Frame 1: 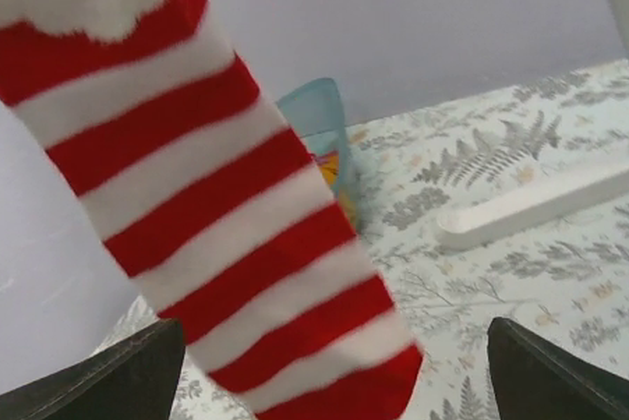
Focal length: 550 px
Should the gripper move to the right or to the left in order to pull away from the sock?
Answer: Right.
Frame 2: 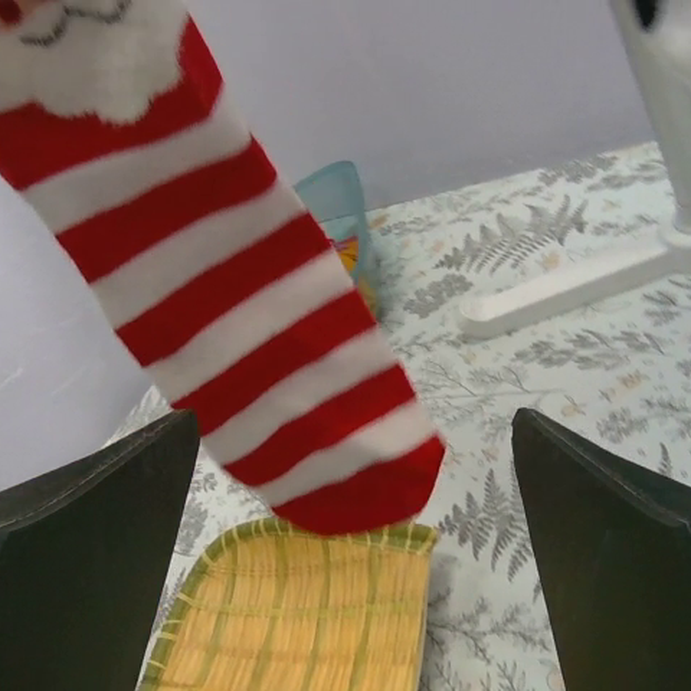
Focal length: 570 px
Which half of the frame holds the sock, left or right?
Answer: Left.
